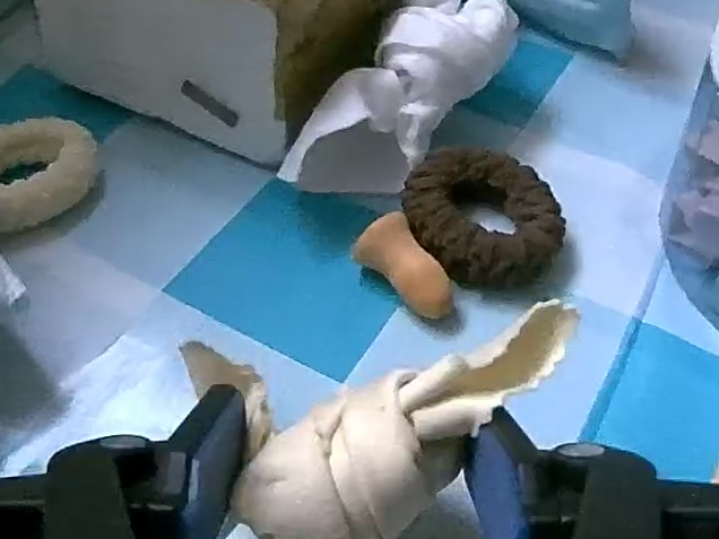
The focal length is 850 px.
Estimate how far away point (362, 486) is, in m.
0.127
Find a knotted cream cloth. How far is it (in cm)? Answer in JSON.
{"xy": [337, 483], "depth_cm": 12.7}
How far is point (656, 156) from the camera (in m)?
0.269
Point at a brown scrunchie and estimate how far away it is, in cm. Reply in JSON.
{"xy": [456, 176], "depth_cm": 23.9}
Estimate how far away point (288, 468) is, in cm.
12.9
